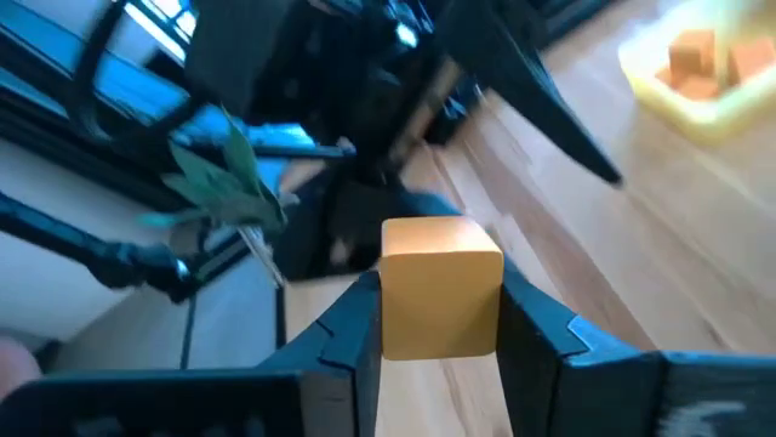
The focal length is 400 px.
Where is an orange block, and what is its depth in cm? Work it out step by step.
Location: (441, 289)
Edges: (381, 288), (501, 288)
Size in pixels = 501 − 381 = 120 px
Physical size ≈ 2.9 cm
Distance = focal length × physical size ÷ size in pixels = 400 × 2.9 ÷ 120 = 9.7 cm
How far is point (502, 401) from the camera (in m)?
0.369
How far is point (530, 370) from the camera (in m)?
0.075
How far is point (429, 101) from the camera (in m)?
0.170
